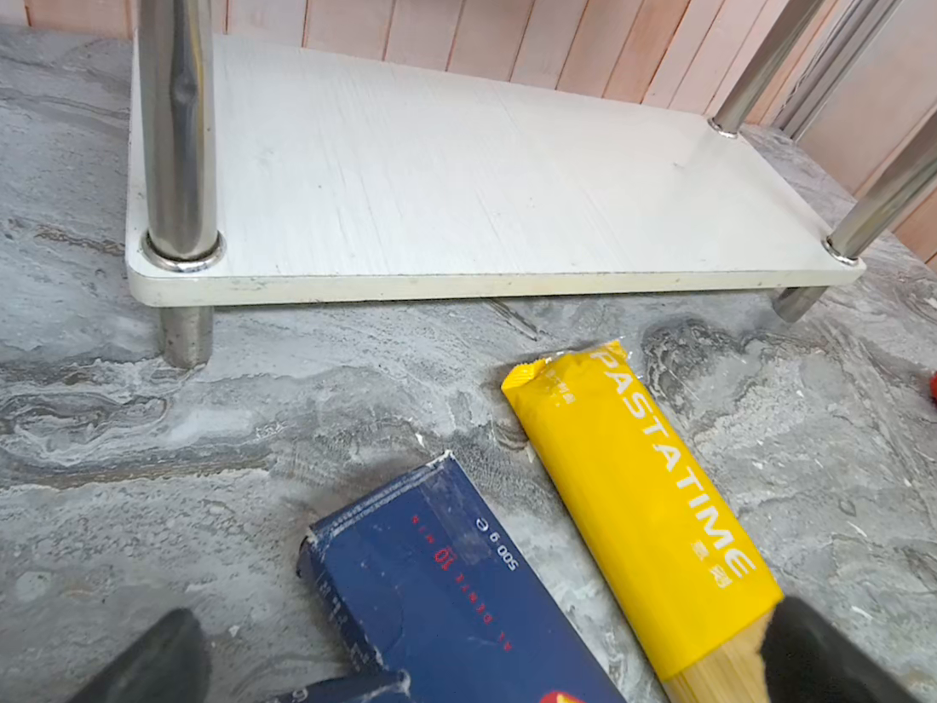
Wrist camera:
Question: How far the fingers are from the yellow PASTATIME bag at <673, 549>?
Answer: ~20.3cm

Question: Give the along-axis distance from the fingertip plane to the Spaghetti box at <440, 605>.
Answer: ~7.8cm

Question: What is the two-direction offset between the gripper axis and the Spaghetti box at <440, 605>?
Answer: left 1.3cm, down 9.3cm

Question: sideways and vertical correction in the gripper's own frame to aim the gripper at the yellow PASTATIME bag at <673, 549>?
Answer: right 9.1cm, down 12.6cm

